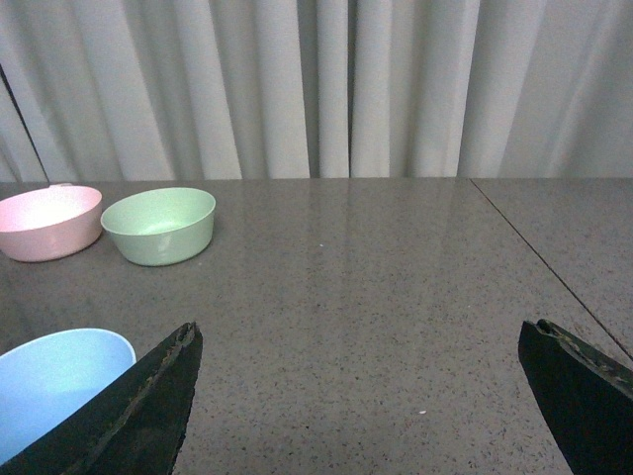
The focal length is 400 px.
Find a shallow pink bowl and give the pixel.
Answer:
(45, 223)

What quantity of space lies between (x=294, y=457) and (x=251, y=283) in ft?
0.602

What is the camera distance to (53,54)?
56.4 centimetres

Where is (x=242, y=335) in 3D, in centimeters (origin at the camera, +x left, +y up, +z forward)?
(6.1, -7.7, 32.3)

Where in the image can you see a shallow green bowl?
[159,226]

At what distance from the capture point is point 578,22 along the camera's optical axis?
0.541 m

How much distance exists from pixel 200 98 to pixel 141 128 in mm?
109

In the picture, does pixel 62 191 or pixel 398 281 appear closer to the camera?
pixel 398 281

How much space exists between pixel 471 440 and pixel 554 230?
0.336 meters

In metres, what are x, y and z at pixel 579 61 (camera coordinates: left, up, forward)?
(-0.383, 0.264, 0.570)

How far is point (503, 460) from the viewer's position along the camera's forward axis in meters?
0.230

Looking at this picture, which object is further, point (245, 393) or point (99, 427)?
point (245, 393)

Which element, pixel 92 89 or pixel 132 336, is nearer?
pixel 132 336

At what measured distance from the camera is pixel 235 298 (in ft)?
1.201

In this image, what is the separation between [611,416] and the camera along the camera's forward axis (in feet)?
0.236

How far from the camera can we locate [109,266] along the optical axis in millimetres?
414

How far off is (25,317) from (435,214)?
0.461 meters

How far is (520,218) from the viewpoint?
0.508 metres

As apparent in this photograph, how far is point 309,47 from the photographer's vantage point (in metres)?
0.565
